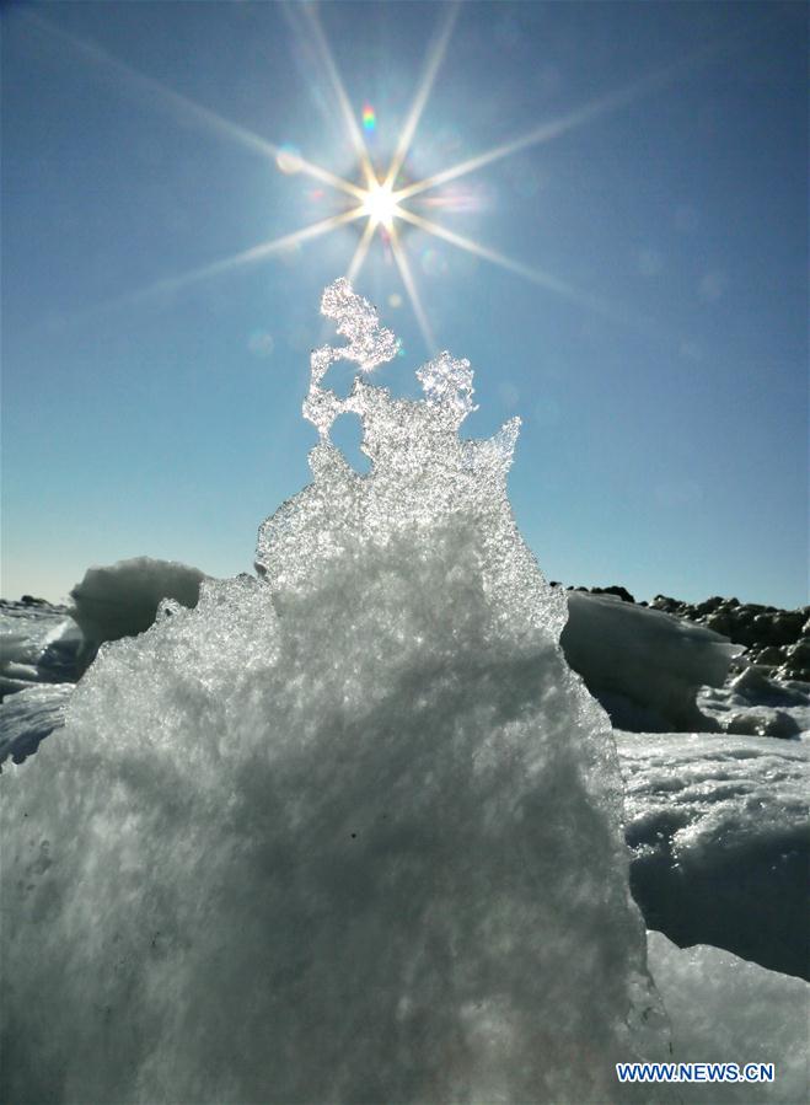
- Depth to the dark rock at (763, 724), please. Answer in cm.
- It's about 283.8 centimetres away.
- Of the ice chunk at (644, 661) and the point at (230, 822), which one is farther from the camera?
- The ice chunk at (644, 661) is the more distant one.
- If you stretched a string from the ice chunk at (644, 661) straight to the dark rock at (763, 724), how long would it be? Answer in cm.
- 42.9 centimetres or so.
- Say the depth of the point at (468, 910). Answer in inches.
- 50.5 inches from the camera.
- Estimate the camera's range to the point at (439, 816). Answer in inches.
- 51.5 inches, roughly.
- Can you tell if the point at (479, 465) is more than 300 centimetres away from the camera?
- no
